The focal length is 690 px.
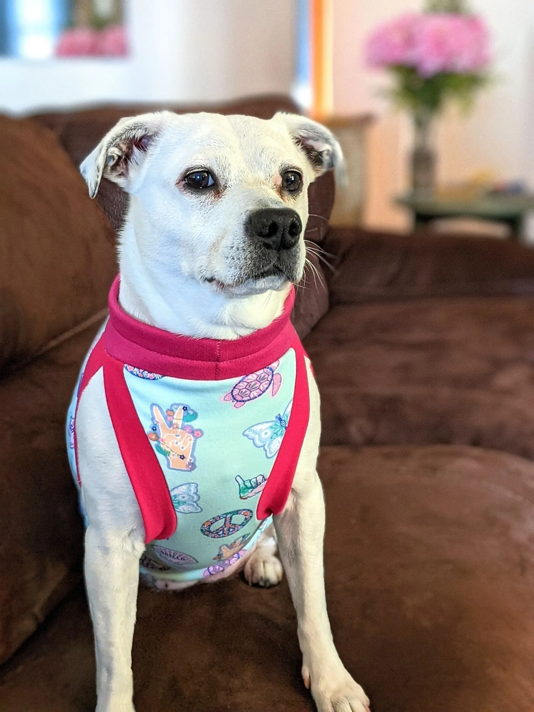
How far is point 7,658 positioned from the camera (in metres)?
0.88

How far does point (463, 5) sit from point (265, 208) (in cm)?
331

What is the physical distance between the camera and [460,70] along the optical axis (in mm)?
3051

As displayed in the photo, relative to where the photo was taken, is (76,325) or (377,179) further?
(377,179)

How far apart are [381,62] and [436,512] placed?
261 cm

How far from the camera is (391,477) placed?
47.3 inches

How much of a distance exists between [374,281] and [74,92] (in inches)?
63.4

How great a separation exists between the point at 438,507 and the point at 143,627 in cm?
51

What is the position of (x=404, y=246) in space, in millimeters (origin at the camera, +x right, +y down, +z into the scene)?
(336, -266, 1691)

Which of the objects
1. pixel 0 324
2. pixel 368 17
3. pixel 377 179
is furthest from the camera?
pixel 368 17

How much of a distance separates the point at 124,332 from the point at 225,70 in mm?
2649

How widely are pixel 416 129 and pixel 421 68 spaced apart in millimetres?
345

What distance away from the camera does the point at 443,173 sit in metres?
4.62

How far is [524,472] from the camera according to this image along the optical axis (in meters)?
1.27

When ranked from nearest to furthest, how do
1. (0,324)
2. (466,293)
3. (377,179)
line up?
1. (0,324)
2. (466,293)
3. (377,179)

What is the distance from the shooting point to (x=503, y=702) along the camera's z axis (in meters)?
0.78

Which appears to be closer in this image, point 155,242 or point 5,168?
point 155,242

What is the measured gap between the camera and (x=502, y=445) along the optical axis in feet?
4.54

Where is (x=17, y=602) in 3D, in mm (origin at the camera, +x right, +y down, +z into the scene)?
(-323, 319, 897)

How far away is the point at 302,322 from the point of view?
3.26 ft

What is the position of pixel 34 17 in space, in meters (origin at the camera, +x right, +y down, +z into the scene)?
(-0.79, -1.15, 2.36)

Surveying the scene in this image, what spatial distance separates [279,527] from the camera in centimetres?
92

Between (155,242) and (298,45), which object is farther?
(298,45)
